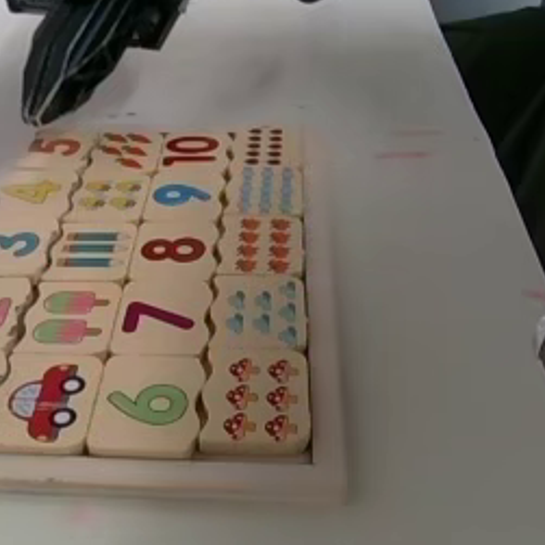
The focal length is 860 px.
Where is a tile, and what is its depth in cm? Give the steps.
Position in the image: (146, 404)
Opposite edges: (96, 407), (196, 407)
Apparent span = 196 - 96 = 100 px
Actual span ≈ 2.6 cm
Depth = focal length × actual span / apparent span = 860 × 2.6 / 100 = 22.4 cm
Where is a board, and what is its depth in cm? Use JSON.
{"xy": [142, 272], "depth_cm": 27.7}
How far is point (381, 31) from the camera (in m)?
0.465
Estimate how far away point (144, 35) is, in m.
0.384
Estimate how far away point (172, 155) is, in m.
0.343
